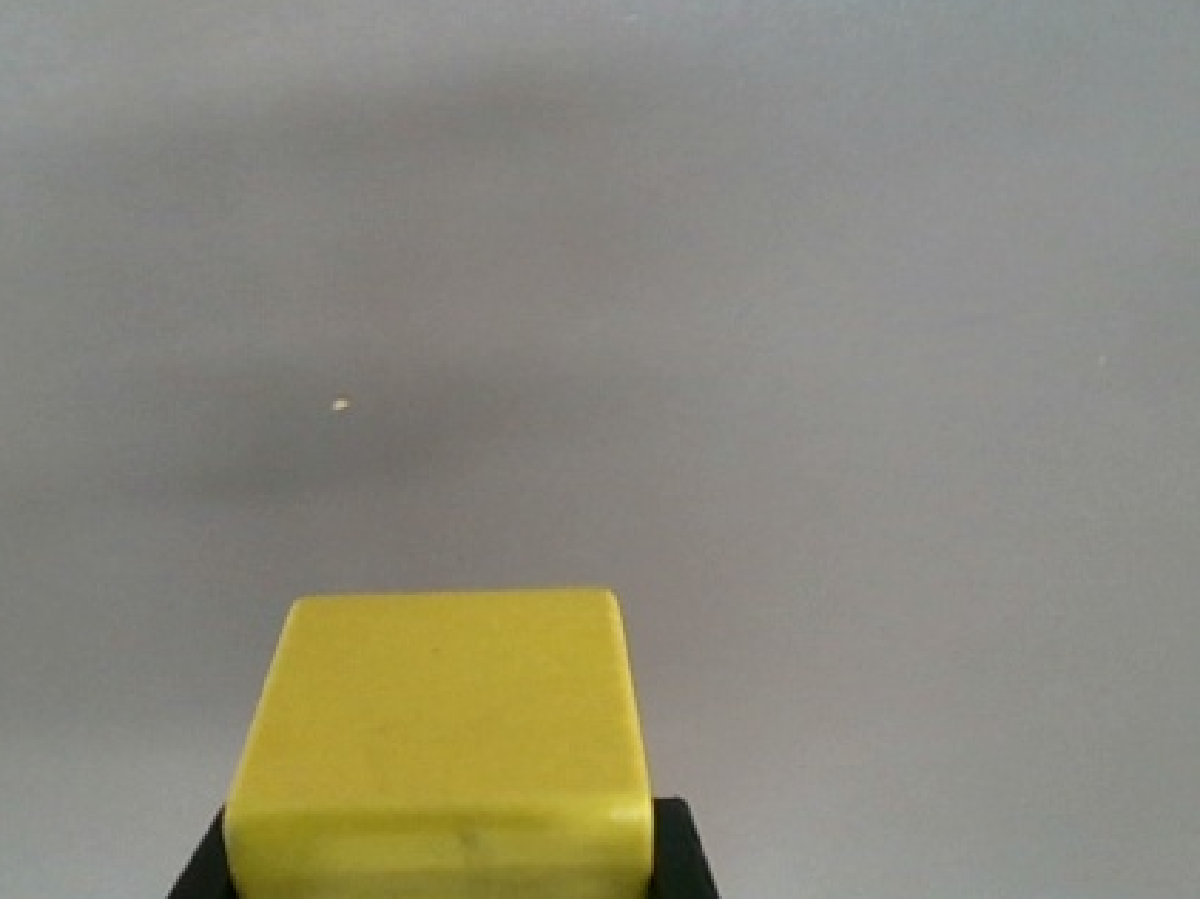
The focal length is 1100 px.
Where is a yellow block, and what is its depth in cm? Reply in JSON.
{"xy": [442, 800], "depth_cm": 12.6}
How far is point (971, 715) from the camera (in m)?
0.506
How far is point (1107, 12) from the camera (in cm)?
38.8
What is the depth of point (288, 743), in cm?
13.5
